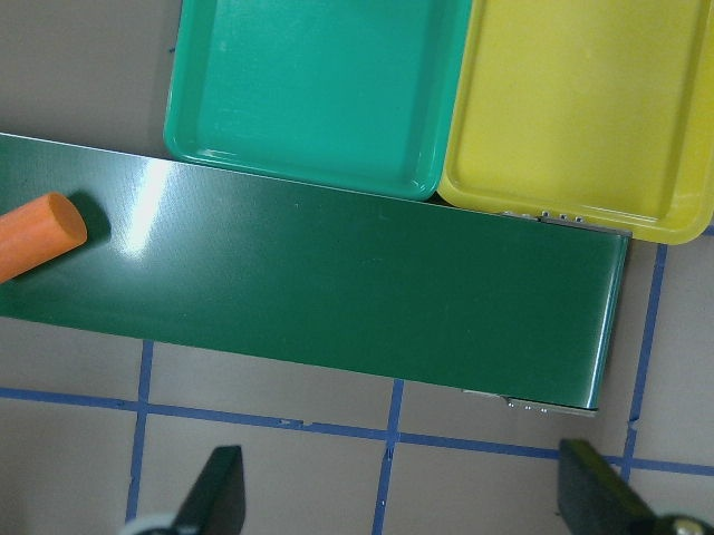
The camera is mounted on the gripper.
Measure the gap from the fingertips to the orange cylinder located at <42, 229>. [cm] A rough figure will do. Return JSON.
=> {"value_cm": 36}
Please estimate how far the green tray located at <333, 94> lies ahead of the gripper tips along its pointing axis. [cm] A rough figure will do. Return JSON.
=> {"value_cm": 35}
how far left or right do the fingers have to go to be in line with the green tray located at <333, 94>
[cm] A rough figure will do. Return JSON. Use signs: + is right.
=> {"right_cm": -4}
